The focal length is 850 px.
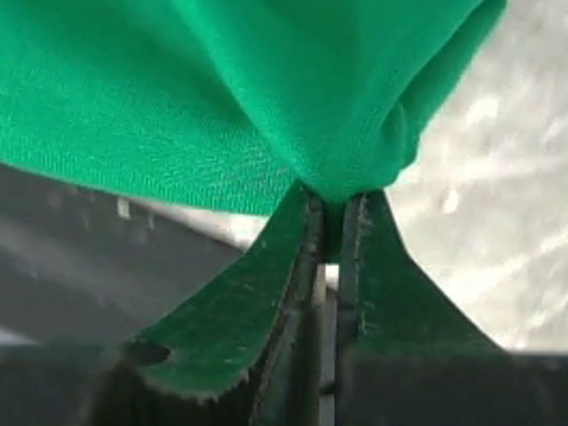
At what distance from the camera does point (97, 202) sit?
1.317ft

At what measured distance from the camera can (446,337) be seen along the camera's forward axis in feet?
0.263

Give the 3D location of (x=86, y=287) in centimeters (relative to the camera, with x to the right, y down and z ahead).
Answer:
(-9.7, 3.6, 43.9)

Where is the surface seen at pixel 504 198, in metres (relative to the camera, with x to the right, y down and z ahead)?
(0.094, -0.006, 0.354)

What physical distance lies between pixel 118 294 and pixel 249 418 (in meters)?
0.396

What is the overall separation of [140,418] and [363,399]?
13 millimetres

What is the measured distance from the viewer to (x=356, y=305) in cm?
9.0

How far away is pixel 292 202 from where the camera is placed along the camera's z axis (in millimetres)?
127

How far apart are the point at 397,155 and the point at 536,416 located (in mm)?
128

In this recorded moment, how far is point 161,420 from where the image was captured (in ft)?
0.146

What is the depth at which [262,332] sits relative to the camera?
0.272ft

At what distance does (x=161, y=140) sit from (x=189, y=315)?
84mm

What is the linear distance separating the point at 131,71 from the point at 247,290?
3.42 inches

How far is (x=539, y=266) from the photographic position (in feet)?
1.233

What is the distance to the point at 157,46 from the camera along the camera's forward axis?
0.172 meters

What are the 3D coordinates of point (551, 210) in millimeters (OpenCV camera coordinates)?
(114, -1, 354)

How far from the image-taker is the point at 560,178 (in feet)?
1.120

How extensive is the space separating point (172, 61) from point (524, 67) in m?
0.183
